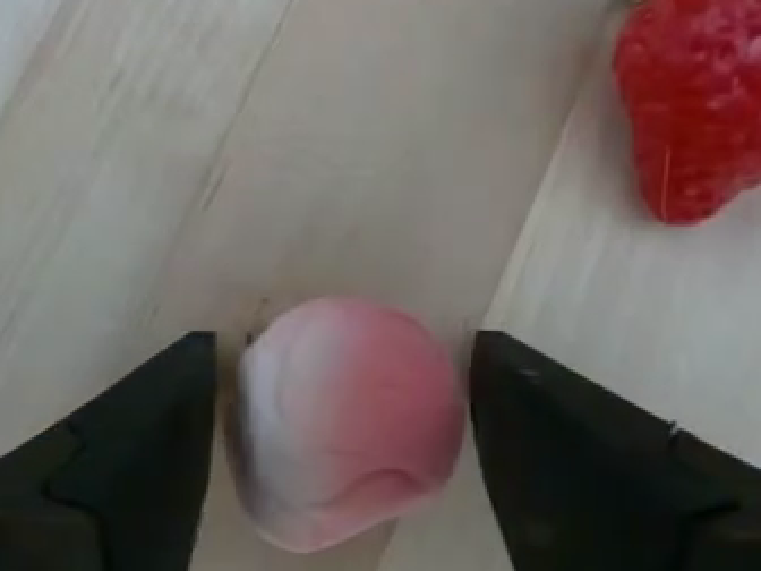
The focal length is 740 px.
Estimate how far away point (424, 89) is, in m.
0.120
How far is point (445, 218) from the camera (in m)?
0.118
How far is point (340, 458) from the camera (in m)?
0.092
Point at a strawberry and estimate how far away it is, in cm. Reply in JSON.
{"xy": [746, 50], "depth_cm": 9.5}
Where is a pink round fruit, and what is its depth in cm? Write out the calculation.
Pixel: (345, 418)
Endpoints: (231, 464), (453, 362)
Size in pixels = √((453 − 231)² + (464 − 362)²) = 244 px
Actual size ≈ 3.3 cm
Depth = focal length × actual size ÷ size in pixels = 740 × 3.3 ÷ 244 = 10.0 cm
